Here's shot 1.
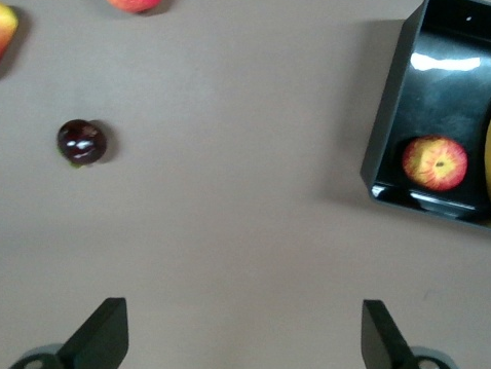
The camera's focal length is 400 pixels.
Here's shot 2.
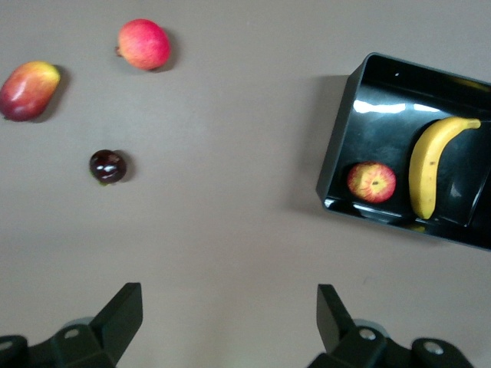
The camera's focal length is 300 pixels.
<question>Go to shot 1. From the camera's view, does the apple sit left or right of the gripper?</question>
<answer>right</answer>
